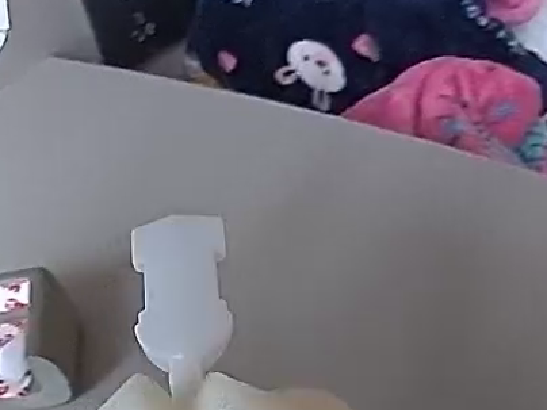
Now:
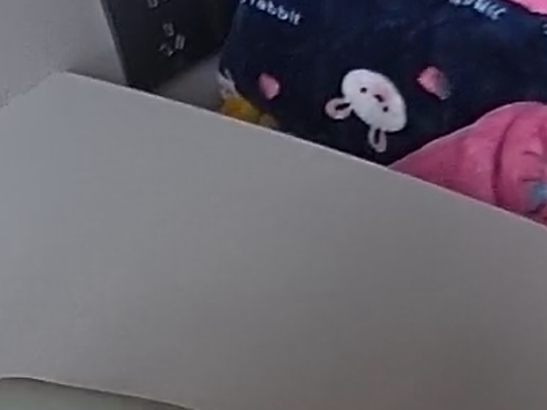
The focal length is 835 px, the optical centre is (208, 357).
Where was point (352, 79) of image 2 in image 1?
[296, 49]
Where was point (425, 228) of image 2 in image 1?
[344, 153]
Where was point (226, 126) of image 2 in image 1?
[185, 89]
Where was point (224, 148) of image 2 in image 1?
[183, 106]
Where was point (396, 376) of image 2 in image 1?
[315, 260]
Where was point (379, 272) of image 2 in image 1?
[305, 188]
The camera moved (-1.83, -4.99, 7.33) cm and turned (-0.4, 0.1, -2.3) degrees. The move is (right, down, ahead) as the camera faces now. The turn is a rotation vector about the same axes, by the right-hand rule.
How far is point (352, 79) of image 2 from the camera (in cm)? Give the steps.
Match in image 1: (296, 49)
Lens distortion: too large to triangulate
Depth ~ 48.9 cm
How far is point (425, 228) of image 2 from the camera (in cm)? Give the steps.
Match in image 1: (344, 153)
Lens distortion: too large to triangulate
Depth ~ 33.8 cm
